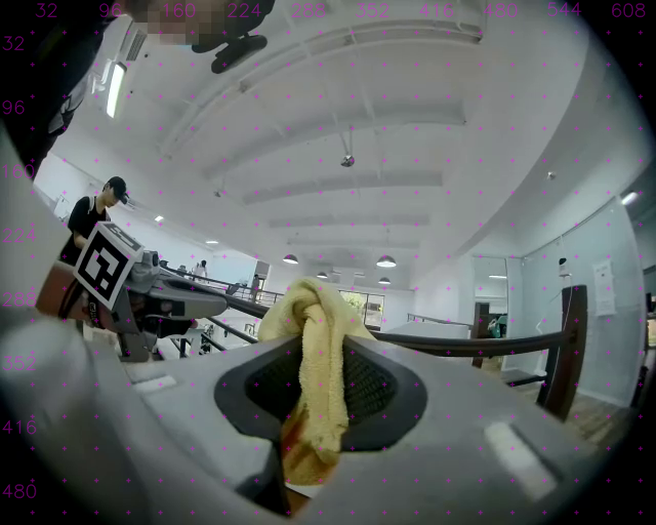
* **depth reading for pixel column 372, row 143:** 2.21 m.
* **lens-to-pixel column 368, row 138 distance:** 2.14 m.
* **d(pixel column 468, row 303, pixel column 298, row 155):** 4.41 m.
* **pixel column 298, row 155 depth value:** 2.69 m.
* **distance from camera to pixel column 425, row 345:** 0.54 m.
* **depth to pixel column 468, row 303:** 2.31 m.
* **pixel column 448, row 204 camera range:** 2.40 m.
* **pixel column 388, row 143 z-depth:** 2.14 m.
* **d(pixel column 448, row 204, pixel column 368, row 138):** 1.90 m.
